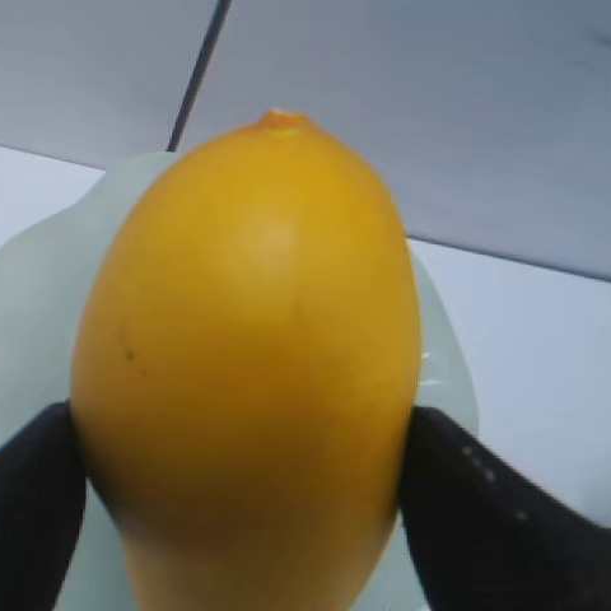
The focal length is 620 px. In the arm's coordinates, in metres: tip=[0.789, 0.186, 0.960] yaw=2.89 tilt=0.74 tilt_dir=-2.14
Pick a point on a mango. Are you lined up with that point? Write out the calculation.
Mango: pixel (247, 369)
Spot straight below the gripper: (239, 448)
Offset right in the picture: about -0.010 m
Offset up in the picture: about 0.008 m
Picture right, in the arm's axes = (cos(yaw), sin(yaw)) = (cos(2.89), sin(2.89)) = (-0.969, 0.249)
Picture up, in the arm's axes = (-sin(yaw), cos(yaw)) = (-0.249, -0.969)
Move = offset right * picture right + offset up * picture up = -0.010 * (-0.969, 0.249) + 0.008 * (-0.249, -0.969) = (0.008, -0.010) m
Goal = tip + move = (0.789, 0.186) + (0.008, -0.010) = (0.797, 0.176) m
Distance to move = sqrt(0.008^2 + (-0.010)^2) = 0.013 m
Lined up (within 0.02 m)? 0.013 < 0.02, so yes
